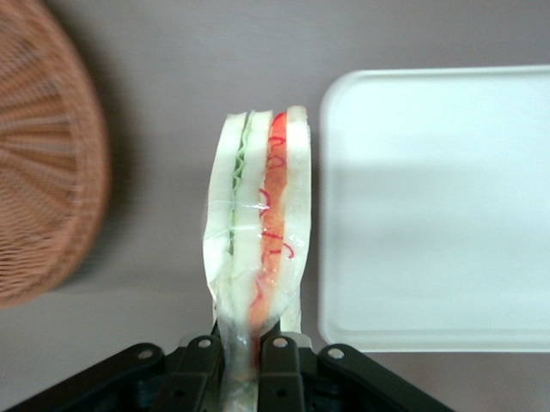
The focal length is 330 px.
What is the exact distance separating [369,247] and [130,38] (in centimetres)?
27.3

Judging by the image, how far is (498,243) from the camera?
306mm

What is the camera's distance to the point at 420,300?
327 mm

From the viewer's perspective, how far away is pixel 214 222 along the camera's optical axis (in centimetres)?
14.4

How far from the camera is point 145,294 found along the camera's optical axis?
0.338m

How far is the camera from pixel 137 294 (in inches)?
13.34

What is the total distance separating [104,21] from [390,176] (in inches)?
10.58

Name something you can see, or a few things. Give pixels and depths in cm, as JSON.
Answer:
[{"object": "sandwich", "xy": [258, 249], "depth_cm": 14.0}]

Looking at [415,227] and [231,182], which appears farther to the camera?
[415,227]

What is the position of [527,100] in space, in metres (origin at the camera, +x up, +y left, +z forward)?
(0.089, -0.203, 0.270)

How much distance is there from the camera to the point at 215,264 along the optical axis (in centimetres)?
13.8

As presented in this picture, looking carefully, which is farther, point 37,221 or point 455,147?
point 37,221

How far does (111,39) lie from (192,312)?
260mm

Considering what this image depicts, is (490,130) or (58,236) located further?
(58,236)

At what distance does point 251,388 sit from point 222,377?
0.44 inches

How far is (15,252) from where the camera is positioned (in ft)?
1.025

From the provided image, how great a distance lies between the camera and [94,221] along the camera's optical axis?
258 millimetres

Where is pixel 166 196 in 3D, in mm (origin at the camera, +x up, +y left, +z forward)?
(12, 102, 307)
